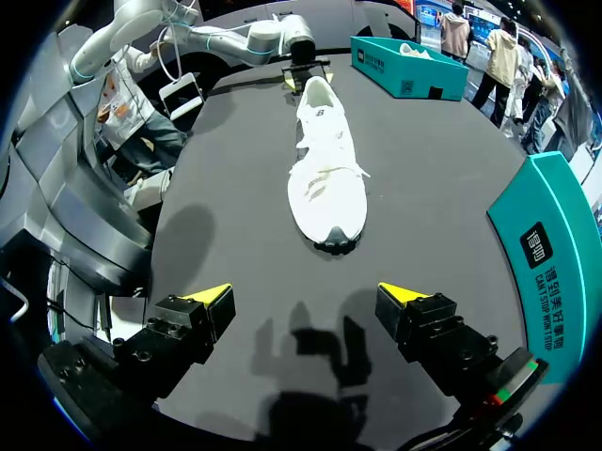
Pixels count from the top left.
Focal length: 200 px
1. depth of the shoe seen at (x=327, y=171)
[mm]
235 mm.
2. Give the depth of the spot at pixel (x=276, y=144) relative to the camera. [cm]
39.2 cm.
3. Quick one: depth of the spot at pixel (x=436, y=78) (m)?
0.382 m.
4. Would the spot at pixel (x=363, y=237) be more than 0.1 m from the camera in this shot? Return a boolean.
True
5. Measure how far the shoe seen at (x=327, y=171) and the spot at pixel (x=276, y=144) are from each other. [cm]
20.3 cm.
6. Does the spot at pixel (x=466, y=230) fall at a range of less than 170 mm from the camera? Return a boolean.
False
